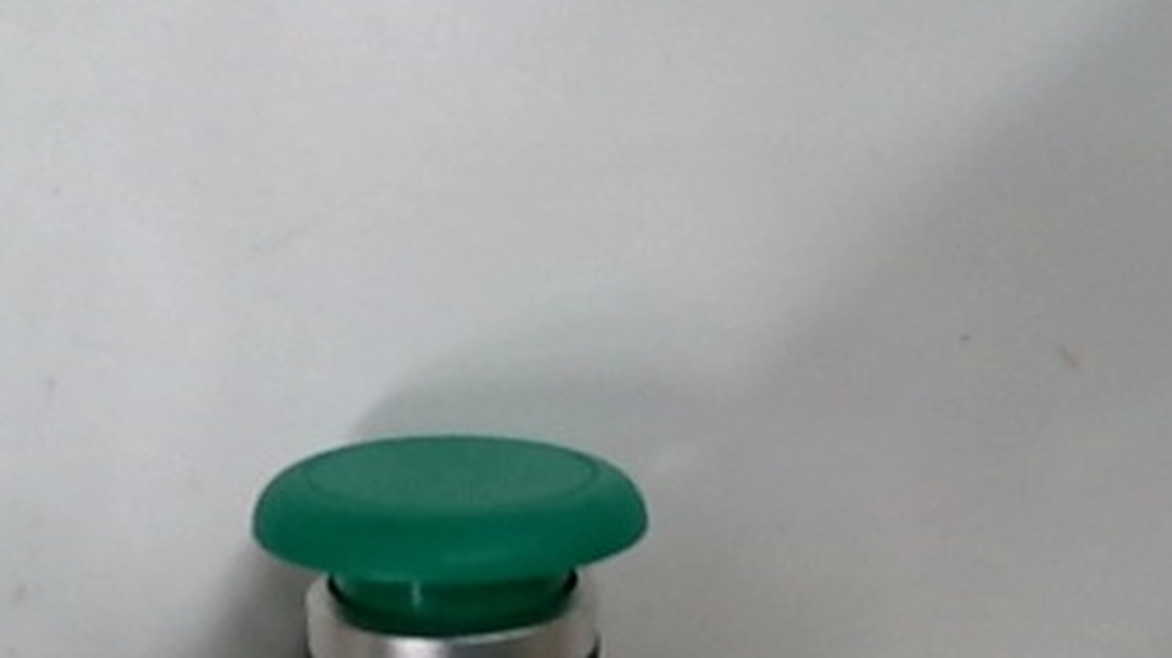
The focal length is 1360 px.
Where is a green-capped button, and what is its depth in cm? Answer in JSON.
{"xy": [442, 537], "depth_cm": 12.1}
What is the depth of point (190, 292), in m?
0.147
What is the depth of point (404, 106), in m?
0.146
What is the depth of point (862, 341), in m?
0.155
